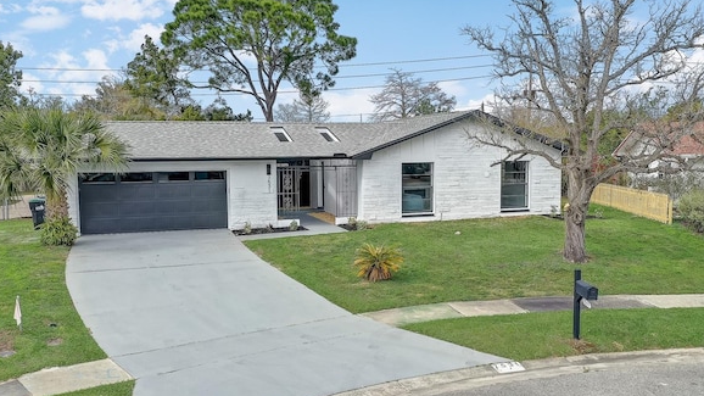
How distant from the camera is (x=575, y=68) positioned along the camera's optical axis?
14.5m

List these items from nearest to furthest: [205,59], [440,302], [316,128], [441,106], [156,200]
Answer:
1. [440,302]
2. [156,200]
3. [316,128]
4. [205,59]
5. [441,106]

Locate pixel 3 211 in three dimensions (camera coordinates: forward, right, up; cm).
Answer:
(2381, -1476, -57)

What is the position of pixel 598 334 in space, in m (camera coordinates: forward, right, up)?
(8.81, 3.88, -2.15)

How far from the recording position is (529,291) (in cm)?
1182

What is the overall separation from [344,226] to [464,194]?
486 centimetres

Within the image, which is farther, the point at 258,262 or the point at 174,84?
the point at 174,84

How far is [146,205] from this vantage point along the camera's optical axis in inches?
733

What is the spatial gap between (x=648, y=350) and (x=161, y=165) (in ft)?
49.2

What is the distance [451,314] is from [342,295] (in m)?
2.34

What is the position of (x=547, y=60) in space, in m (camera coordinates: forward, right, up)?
(14.90, 5.19, 3.65)

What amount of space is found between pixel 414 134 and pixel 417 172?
1.60m

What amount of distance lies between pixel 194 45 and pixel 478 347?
32.1m

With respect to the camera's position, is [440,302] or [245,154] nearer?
[440,302]

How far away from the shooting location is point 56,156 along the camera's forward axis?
1530 cm

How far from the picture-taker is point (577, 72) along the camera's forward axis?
1431cm

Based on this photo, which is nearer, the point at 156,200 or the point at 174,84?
the point at 156,200

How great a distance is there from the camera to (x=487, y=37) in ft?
49.6

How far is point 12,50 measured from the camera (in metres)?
30.5

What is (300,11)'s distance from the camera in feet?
121

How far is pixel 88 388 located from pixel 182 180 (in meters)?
12.6

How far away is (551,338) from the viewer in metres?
8.62

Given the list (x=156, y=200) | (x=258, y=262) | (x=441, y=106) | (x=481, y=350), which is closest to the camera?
(x=481, y=350)
